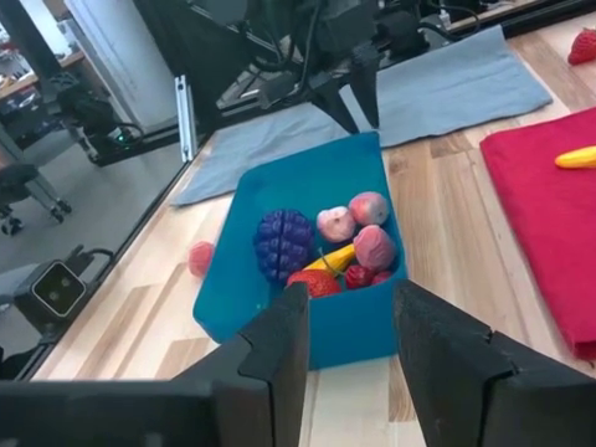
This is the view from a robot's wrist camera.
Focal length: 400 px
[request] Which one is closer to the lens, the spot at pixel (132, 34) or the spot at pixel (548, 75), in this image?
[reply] the spot at pixel (548, 75)
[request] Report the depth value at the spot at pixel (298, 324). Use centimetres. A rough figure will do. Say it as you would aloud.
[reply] eight centimetres
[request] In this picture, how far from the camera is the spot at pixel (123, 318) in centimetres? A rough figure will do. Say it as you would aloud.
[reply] thirty-eight centimetres
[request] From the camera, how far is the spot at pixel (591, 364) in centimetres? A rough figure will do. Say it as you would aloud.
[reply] nineteen centimetres
